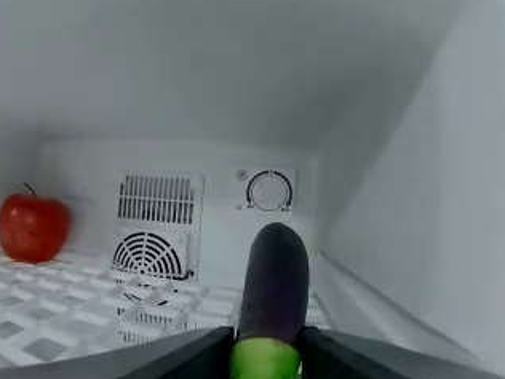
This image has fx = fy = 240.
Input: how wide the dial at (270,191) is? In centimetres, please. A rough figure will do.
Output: Around 4 cm.
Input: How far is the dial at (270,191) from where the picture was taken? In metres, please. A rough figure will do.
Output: Around 0.24 m.
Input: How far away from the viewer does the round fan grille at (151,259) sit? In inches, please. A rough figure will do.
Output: Around 9 in.
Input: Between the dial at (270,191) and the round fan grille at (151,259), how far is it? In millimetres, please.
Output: Around 141 mm.
